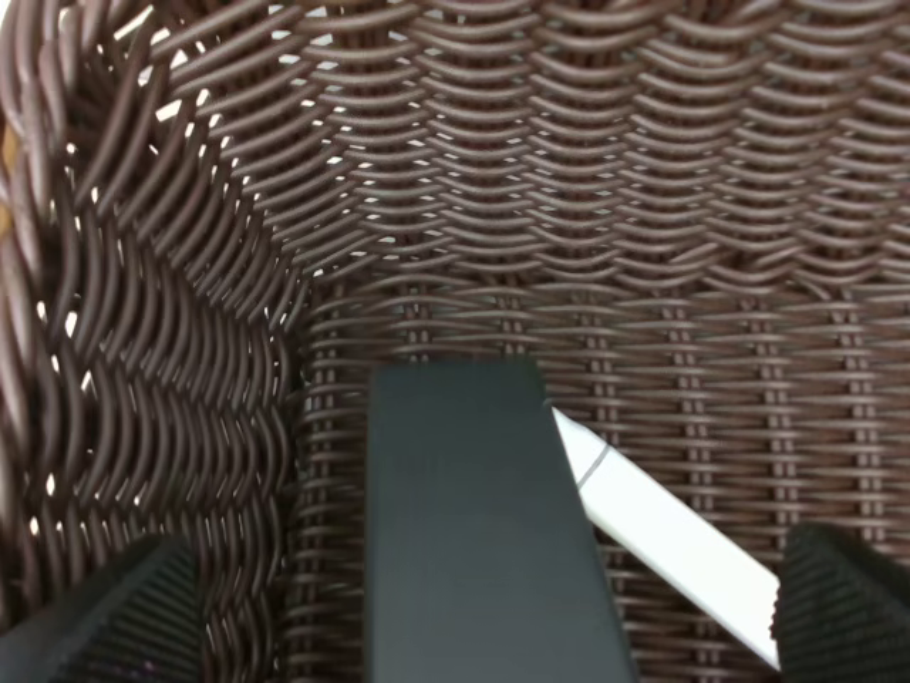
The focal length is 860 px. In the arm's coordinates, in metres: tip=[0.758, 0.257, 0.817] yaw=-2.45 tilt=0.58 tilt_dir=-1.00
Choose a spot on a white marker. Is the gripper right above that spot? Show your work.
White marker: at (670, 534)
Where the gripper would land: (486, 558)
Offset right in the image ≈ 0.047 m
Offset up in the image ≈ 0.002 m
Image right, in the arm's axes = (cos(yaw), sin(yaw)) = (cos(-2.45), sin(-2.45)) = (-0.770, -0.638)
Image up, in the arm's axes = (-sin(yaw), cos(yaw)) = (0.638, -0.770)
Move = offset right × image right + offset up × image up = 0.047 × (-0.770, -0.638) + 0.002 × (0.638, -0.770) = (-0.035, -0.032) m
New position = tip + move = (0.758, 0.257) + (-0.035, -0.032) = (0.723, 0.225) m
Distance to move = √((-0.035)² + (-0.032)²) = 0.047 m
Lined up (within 0.02 m)? 0.047 ≥ 0.02, so no
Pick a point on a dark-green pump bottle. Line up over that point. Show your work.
Dark-green pump bottle: at (477, 512)
Where the gripper would land: (486, 558)
Offset right in the image ≈ -0.001 m
Offset up in the image ≈ 0.007 m
Image right, in the arm's axes = (cos(yaw), sin(yaw)) = (cos(-2.45), sin(-2.45)) = (-0.770, -0.638)
Image up, in the arm's axes = (-sin(yaw), cos(yaw)) = (0.638, -0.770)
Move = offset right × image right + offset up × image up = -0.001 × (-0.770, -0.638) + 0.007 × (0.638, -0.770) = (0.005, -0.005) m
New position = tip + move = (0.758, 0.257) + (0.005, -0.005) = (0.763, 0.252) m
Distance to move = √(0.005² + (-0.005)²) = 0.007 m
Lined up before the move (within 0.02 m)? 0.007 < 0.02, so yes
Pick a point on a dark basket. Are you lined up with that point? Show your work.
Dark basket: at (570, 171)
Where the gripper would land: (486, 558)
Offset right in the image ≈ 0.025 m
Offset up in the image ≈ 0.078 m
Image right, in the arm's axes = (cos(yaw), sin(yaw)) = (cos(-2.45), sin(-2.45)) = (-0.770, -0.638)
Image up, in the arm's axes = (-sin(yaw), cos(yaw)) = (0.638, -0.770)
Move = offset right × image right + offset up × image up = 0.025 × (-0.770, -0.638) + 0.078 × (0.638, -0.770) = (0.031, -0.076) m
New position = tip + move = (0.758, 0.257) + (0.031, -0.076) = (0.789, 0.181) m
Distance to move = √(0.031² + (-0.076)²) = 0.082 m
Lined up (within 0.02 m)? 0.082 ≥ 0.02, so no
